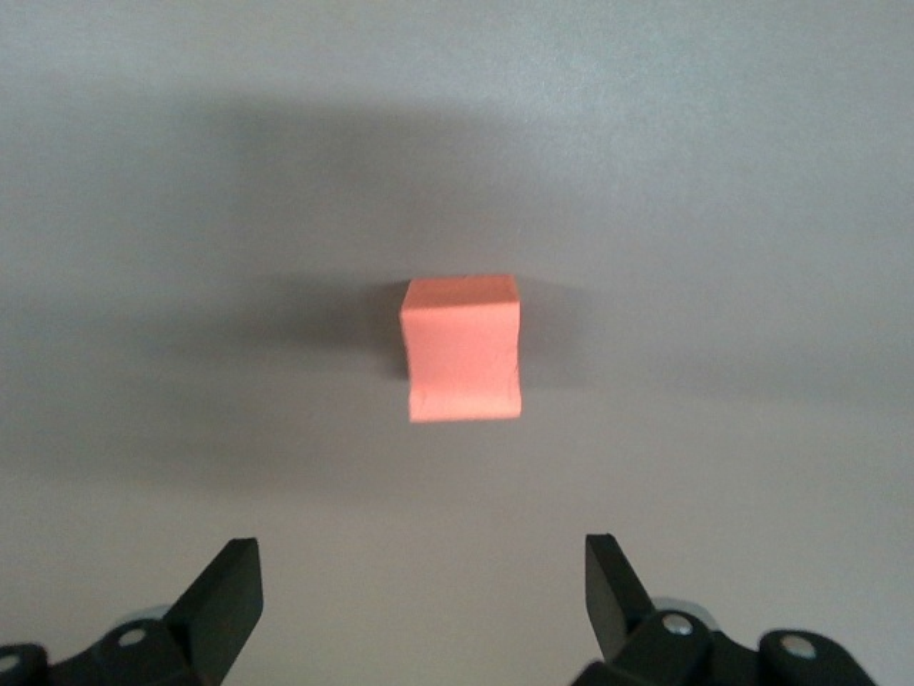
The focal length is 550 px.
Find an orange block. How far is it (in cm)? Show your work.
Pixel: (460, 350)
Endpoints: (406, 350), (518, 346)
Apparent size = sqrt((518 - 406)^2 + (350 - 346)^2) = 112 px
True size: about 5.7 cm
Distance from the camera = focal length * true size / apparent size = 550 * 5.7 / 112 = 28.0 cm
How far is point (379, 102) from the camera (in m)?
0.290
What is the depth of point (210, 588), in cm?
12.2
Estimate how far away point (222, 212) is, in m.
0.315
